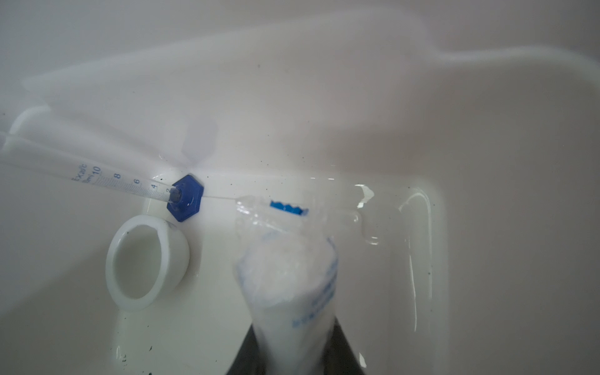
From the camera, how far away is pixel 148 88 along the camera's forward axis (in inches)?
3.88

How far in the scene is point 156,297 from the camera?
0.157 meters

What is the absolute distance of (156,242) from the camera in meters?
0.182

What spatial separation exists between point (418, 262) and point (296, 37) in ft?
0.470

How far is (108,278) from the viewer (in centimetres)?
17.5

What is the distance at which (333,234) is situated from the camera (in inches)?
6.26

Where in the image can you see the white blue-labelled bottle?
(285, 279)

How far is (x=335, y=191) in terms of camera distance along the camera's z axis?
16.3 cm

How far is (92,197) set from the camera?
18.4 cm

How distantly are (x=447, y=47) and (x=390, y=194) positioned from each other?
4.13 inches

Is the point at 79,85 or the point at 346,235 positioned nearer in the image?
the point at 79,85

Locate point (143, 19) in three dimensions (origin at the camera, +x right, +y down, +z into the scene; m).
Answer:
(-0.047, -0.050, 0.067)

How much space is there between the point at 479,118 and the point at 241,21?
0.087 metres

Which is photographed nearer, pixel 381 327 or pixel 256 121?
pixel 256 121

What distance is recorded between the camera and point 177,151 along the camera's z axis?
16.8 cm

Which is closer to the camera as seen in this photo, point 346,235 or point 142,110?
point 142,110

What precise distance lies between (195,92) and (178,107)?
0.064 ft

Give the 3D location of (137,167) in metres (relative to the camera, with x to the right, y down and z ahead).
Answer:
(-0.149, -0.020, 0.205)
